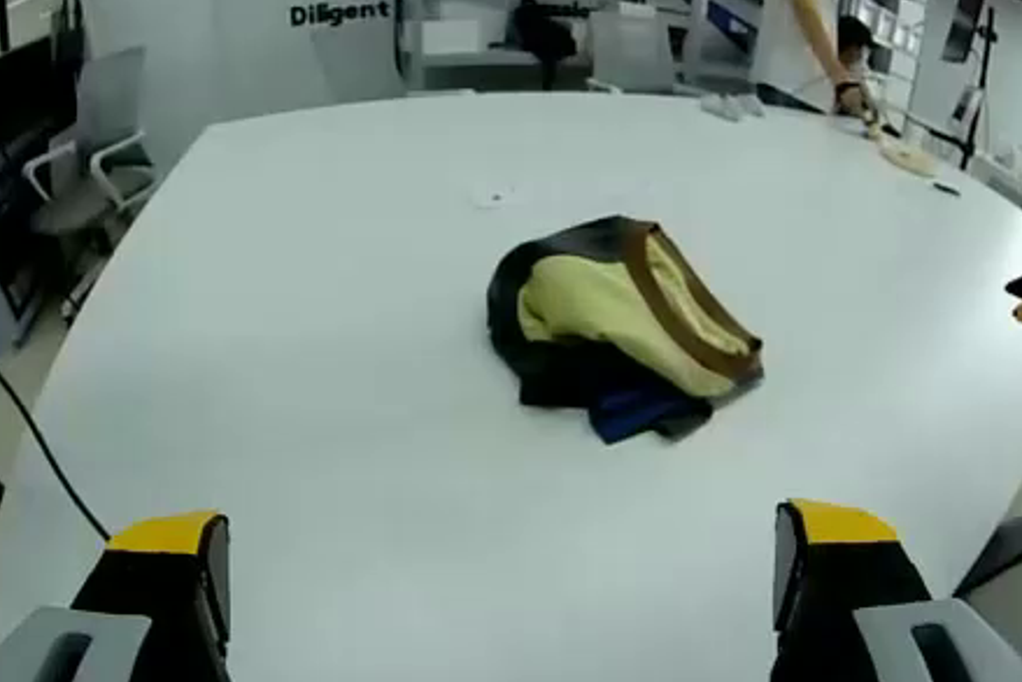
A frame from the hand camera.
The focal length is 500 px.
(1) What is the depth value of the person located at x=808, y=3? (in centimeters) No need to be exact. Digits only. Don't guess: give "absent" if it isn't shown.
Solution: 116
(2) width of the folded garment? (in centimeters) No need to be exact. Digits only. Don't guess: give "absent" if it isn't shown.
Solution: 17
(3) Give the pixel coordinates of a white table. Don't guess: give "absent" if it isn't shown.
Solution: x=394, y=434
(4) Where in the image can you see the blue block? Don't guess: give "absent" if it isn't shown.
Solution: absent
